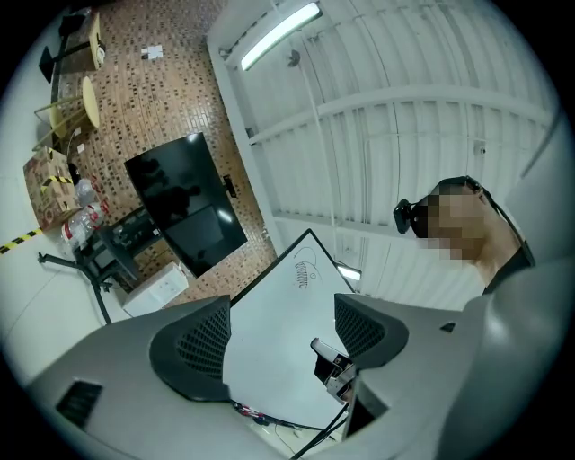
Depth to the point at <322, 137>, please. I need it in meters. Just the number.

1.307

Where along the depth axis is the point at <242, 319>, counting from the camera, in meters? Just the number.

0.460

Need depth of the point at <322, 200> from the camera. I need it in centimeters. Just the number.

204.7

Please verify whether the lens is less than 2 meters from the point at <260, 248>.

No

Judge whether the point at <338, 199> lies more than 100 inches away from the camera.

No

